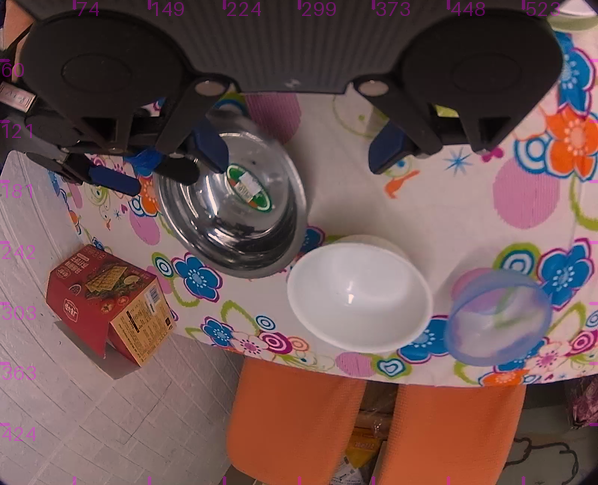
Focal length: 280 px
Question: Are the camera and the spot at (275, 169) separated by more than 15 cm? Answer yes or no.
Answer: yes

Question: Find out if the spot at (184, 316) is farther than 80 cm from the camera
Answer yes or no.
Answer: no

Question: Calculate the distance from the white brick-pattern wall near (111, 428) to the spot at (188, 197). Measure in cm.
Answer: 68.7 cm

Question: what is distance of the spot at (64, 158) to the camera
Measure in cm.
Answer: 15.8 cm

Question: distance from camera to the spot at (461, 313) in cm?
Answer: 22.4 cm

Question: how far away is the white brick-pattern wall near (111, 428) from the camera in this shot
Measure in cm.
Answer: 47.6 cm

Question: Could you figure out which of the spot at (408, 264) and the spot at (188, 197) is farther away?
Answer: the spot at (188, 197)

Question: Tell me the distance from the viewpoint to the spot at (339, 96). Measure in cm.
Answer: 17.7 cm

